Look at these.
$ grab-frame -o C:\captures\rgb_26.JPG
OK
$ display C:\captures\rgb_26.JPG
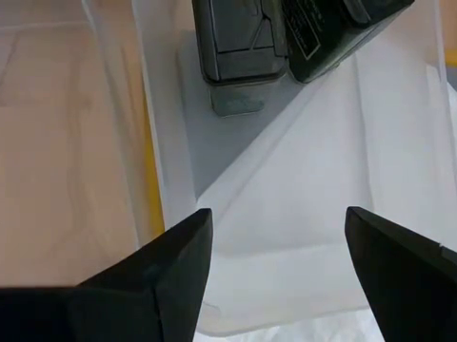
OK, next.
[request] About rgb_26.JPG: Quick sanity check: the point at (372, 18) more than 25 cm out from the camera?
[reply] no
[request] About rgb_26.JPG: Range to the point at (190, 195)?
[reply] 19.4 cm
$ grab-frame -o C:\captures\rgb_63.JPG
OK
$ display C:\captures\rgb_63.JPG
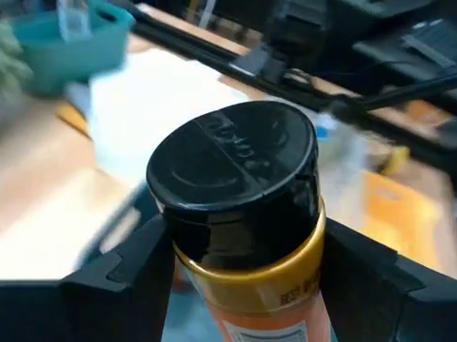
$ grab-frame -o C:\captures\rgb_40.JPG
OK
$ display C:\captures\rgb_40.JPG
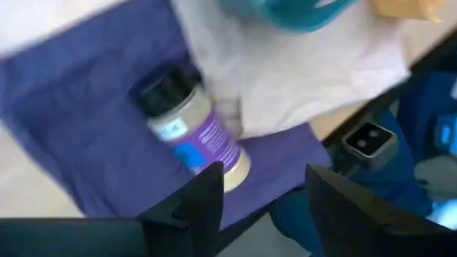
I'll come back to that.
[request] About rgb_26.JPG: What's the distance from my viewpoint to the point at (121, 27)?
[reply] 18.9 cm
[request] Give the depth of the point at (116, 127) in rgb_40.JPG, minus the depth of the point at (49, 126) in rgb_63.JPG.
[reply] -17.7 cm
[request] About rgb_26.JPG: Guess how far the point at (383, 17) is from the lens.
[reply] 10.9 cm
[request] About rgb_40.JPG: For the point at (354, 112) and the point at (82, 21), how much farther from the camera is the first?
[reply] 13.0 cm
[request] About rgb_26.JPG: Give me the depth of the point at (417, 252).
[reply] 6.7 cm
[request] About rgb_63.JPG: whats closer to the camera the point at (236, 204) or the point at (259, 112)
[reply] the point at (236, 204)
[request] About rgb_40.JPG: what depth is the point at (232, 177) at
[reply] 21.5 cm
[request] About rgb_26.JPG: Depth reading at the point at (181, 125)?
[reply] 19.1 cm
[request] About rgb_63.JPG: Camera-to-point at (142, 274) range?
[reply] 6.7 cm
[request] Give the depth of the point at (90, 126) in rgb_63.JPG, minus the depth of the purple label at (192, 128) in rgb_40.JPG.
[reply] 20.0 cm
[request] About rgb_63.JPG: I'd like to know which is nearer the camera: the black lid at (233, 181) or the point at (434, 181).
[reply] the black lid at (233, 181)
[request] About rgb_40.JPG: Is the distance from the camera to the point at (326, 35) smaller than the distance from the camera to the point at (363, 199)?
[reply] no
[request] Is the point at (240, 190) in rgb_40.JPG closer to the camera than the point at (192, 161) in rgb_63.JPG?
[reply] no
